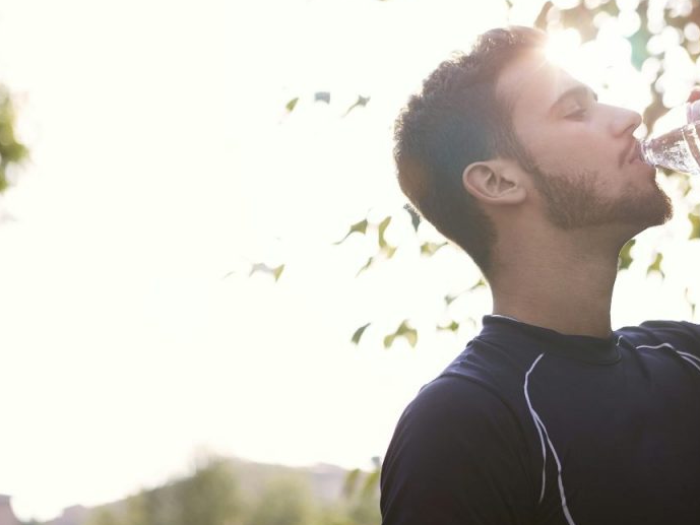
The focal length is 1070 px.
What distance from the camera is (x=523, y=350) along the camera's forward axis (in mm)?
2145

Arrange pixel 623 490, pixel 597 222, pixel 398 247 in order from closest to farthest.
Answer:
pixel 623 490, pixel 597 222, pixel 398 247

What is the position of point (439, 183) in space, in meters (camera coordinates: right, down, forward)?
(0.21, -0.19, 2.54)

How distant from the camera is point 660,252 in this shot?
3843 millimetres

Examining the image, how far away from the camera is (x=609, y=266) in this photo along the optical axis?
2.37 meters

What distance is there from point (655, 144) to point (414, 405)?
123 centimetres

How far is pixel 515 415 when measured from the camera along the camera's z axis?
1927mm

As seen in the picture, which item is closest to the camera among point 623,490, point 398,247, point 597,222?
point 623,490

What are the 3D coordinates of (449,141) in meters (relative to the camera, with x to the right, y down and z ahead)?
(0.24, -0.29, 2.53)

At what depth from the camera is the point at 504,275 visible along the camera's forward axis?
237 centimetres

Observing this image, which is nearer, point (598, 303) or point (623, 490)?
point (623, 490)

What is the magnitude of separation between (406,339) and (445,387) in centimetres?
174

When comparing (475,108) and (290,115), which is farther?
(290,115)

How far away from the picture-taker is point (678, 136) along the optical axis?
2695 mm

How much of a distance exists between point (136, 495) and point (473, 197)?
54.7 meters

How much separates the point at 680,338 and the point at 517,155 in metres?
0.55

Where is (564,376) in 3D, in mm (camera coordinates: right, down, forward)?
(420, 223, 2090)

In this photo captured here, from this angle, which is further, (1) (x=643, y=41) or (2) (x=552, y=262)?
(1) (x=643, y=41)

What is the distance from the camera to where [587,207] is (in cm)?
231

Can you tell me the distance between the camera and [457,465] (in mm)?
1762

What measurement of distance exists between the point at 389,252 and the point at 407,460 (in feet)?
6.01

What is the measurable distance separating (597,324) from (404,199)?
91 cm

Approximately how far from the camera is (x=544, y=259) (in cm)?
233
